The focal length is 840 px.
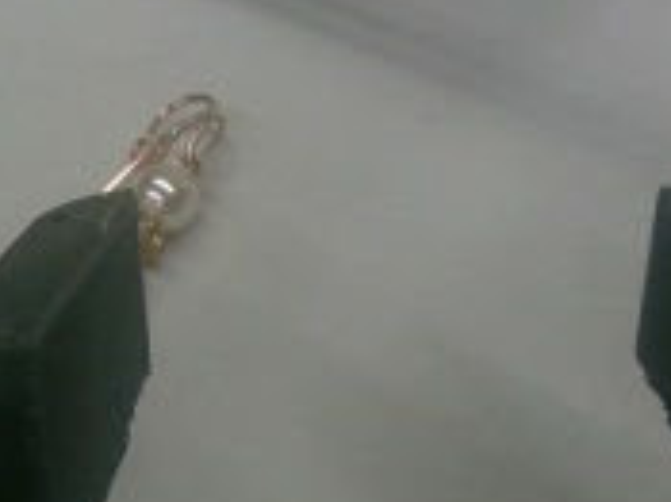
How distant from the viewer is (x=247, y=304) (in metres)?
0.143

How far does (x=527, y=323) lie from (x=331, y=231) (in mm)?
38

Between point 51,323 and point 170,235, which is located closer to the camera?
point 51,323

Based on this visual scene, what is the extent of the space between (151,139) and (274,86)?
0.027 meters

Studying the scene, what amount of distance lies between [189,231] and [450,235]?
0.153 feet

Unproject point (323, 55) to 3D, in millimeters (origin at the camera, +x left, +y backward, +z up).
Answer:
(2, -170, 40)

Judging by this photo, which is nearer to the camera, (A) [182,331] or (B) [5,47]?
(A) [182,331]

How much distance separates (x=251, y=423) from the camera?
133mm

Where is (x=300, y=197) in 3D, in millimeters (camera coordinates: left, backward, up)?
(6, -153, 10)

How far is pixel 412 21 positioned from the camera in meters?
0.173

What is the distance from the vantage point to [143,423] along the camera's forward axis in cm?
13.4

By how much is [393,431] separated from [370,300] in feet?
0.076

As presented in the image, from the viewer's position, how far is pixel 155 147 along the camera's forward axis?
0.156 meters

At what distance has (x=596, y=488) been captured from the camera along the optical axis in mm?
124

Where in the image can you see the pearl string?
[174, 170]

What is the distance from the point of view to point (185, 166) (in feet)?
0.508

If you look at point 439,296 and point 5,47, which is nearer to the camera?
point 439,296

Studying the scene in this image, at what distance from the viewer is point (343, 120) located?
161 millimetres
